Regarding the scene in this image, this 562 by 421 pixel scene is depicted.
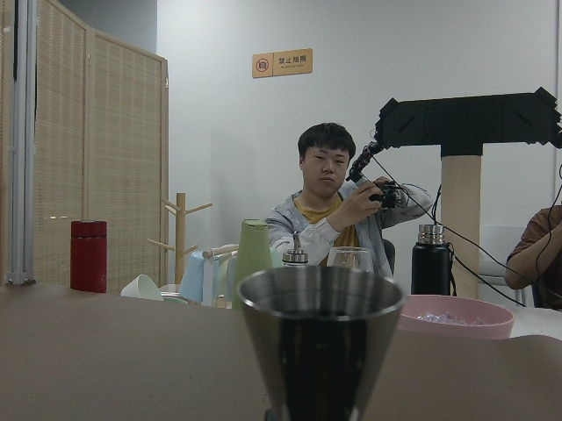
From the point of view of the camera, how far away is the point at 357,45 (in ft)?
7.984

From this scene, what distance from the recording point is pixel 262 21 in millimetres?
2617

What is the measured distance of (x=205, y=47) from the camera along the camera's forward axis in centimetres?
274.8

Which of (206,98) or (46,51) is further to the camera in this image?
(206,98)

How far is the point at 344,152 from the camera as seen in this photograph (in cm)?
142.4

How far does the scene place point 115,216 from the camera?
171.5 cm

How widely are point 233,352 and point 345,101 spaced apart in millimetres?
2229

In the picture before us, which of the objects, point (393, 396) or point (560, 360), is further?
point (560, 360)

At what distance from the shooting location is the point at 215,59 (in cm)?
272.6

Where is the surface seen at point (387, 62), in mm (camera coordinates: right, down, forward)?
(619, -877, 2382)

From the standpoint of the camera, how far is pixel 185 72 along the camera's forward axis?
9.187 feet

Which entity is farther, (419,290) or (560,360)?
(419,290)

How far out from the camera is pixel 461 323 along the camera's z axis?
69.8cm

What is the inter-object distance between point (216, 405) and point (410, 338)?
10.68 inches

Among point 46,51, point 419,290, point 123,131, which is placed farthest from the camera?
point 123,131

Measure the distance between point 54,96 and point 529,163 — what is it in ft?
7.325

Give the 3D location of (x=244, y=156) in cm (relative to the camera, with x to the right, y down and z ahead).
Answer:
(-24.2, -36.9, 267.5)

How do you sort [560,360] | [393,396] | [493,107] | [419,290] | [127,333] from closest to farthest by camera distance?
[393,396] → [560,360] → [127,333] → [419,290] → [493,107]

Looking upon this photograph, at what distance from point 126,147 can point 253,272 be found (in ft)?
4.265

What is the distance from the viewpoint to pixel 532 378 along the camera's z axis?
0.384 m

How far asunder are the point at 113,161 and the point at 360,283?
1658mm

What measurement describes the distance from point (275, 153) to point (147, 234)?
1.052 meters

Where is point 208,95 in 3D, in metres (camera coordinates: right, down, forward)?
(-0.491, -0.793, 2.748)
